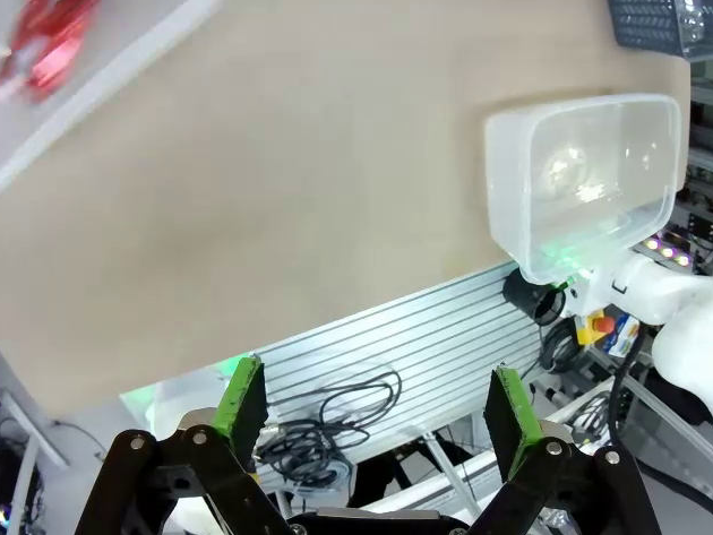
Find the empty tub. Give the pixel, then the depth in centimetres. Write missing for anything that's not in the picture. Answer: (581, 177), 53.9 cm
Along the viewing direction, how far away is pixel (247, 85), in centimetres? Answer: 35.6 cm
Seen from the camera, which is farther off, pixel (675, 67) or pixel (183, 130)? Answer: pixel (675, 67)
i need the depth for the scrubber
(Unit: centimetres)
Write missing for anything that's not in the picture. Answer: missing
